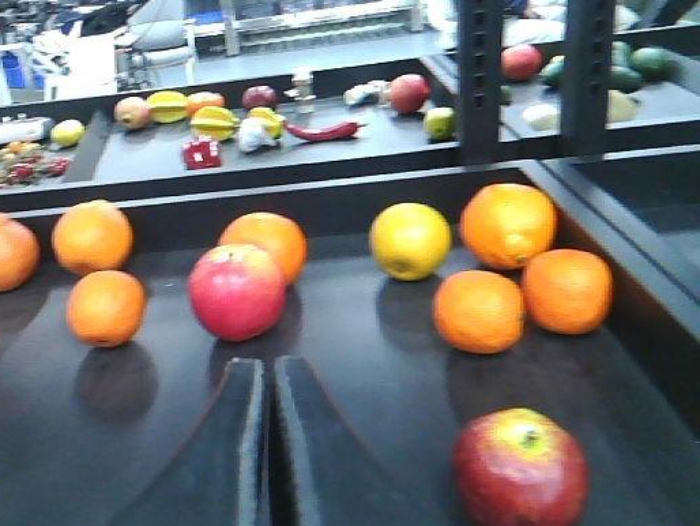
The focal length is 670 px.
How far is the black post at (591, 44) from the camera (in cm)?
75.9
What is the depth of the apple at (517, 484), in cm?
37.2
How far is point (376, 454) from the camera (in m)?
0.50
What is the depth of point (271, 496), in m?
0.12
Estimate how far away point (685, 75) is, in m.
1.31
